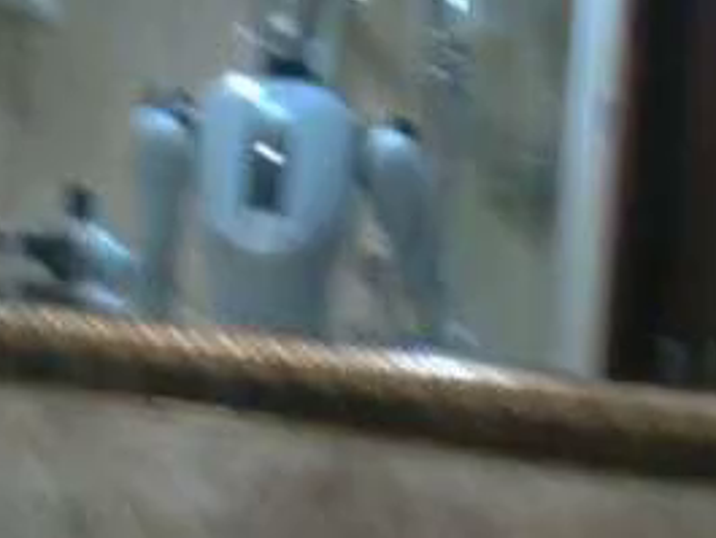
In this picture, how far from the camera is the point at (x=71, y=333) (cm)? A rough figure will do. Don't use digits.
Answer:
sixty-seven centimetres
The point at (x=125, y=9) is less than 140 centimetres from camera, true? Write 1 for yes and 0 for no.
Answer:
0
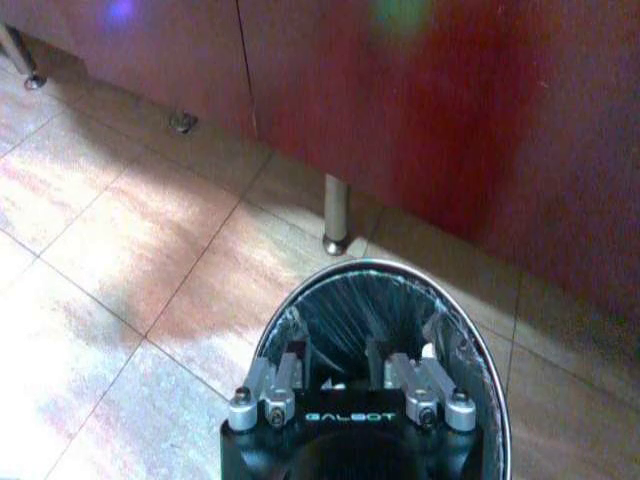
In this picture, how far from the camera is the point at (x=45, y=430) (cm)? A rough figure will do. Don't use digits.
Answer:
sixty-six centimetres
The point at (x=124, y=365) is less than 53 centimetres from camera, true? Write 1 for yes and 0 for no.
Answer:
0
